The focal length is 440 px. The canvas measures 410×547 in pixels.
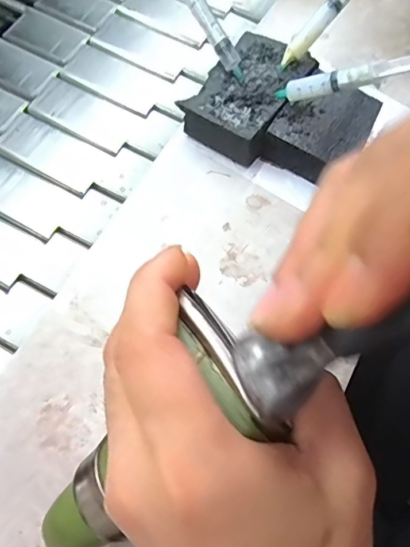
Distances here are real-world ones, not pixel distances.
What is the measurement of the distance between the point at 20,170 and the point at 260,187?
27.0cm

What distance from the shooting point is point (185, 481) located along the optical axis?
112mm

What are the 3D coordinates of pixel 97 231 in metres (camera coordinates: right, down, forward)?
(-0.112, -0.041, 0.480)

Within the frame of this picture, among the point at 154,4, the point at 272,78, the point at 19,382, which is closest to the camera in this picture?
the point at 19,382

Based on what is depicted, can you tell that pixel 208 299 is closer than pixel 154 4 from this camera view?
Yes

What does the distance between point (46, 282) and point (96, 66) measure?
29.4 cm

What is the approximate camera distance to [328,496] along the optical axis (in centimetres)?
12.7

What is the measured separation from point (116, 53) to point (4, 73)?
136mm

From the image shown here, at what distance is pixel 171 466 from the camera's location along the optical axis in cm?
11.5

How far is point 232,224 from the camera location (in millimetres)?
416

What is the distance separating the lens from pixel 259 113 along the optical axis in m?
0.43

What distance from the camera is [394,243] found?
0.306 feet

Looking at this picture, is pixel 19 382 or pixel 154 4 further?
pixel 154 4

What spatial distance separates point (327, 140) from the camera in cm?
42.4

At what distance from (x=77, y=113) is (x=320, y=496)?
52.7cm

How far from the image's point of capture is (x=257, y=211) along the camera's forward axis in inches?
16.67

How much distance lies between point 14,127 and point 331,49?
1.192 feet

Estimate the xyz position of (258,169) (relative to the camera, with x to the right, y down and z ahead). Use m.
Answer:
(0.052, -0.097, 0.447)

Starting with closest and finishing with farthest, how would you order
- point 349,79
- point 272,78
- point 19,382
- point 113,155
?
point 19,382 → point 349,79 → point 272,78 → point 113,155

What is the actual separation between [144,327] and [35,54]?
22.65 inches

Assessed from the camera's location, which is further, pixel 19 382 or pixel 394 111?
pixel 394 111

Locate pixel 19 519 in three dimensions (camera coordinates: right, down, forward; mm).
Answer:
(-133, 177, 300)

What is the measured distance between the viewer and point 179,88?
0.57 m
